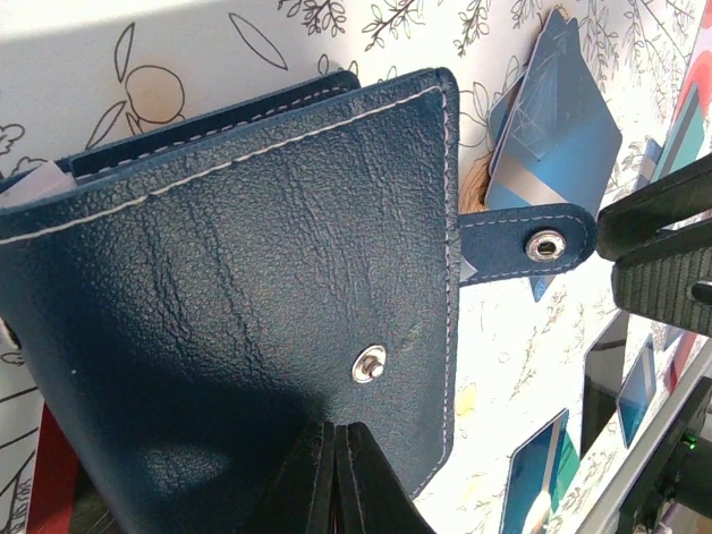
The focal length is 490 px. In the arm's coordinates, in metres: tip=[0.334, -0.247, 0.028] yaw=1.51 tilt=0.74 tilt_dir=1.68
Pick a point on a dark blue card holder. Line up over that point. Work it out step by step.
Dark blue card holder: pixel (255, 248)
Where the gripper would land: (273, 402)
Error right in the image ≈ -0.016 m
Error up in the image ≈ 0.043 m
Image right, in the arm's axes = (cos(yaw), sin(yaw)) = (cos(1.51), sin(1.51)) = (0.061, 0.998)
Image up, in the arm's axes = (-sin(yaw), cos(yaw)) = (-0.998, 0.061)
Move = error right × image right + error up × image up = -0.016 × (0.061, 0.998) + 0.043 × (-0.998, 0.061) = (-0.044, -0.013) m
Goal = tip + move = (0.334, -0.247) + (-0.044, -0.013) = (0.290, -0.260) m
Length of the move = √((-0.044)² + (-0.013)²) = 0.046 m
Lined up already (within 0.02 m)? 0.046 ≥ 0.02, so no
